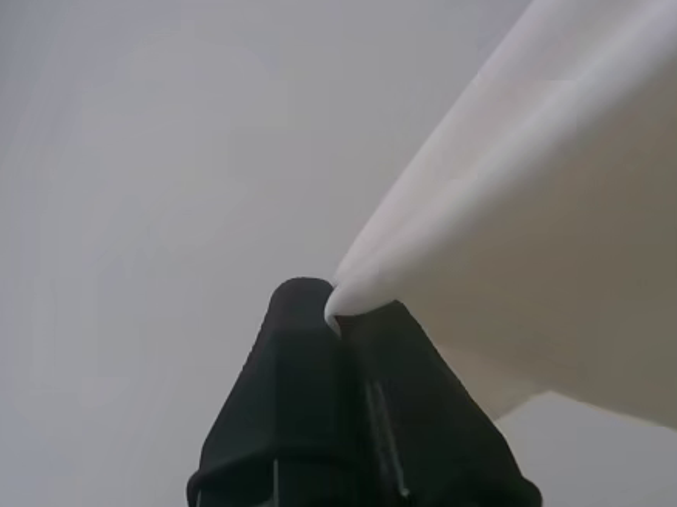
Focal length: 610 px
Is the distance from the camera to the spot at pixel (654, 8) smaller than the distance from the camera to the spot at pixel (379, 314)? Write 1 for yes and 0 for no.
Answer:
0
Is the distance from the camera to the spot at pixel (27, 181) smaller than the distance from the camera to the spot at pixel (388, 469)? Write 1 for yes and 0 for no.
Answer:
0
How far do you reckon the spot at pixel (379, 314) is from the spot at pixel (326, 390)? Reply in plain English.
Answer:
0.016 m
What depth would a depth sensor at the camera report for the spot at pixel (394, 401)? Reply in plain English.
Answer:
The camera is 0.066 m from the spot at pixel (394, 401).
Checking: how far is the spot at pixel (326, 390) from my camera right now? Reply in plain English.
Answer:
0.066 m from the camera.
The spot at pixel (388, 469) is how far from the spot at pixel (27, 181)? Reply in plain English.
Answer:
I'd say 0.822 m.
Camera-to-spot at pixel (401, 343) range? Reply in plain English.
Answer:
Maybe 0.074 m.
Determine the distance from the spot at pixel (394, 401) to the spot at pixel (401, 343). Reply in plain English.
Answer:
They're about 0.009 m apart.
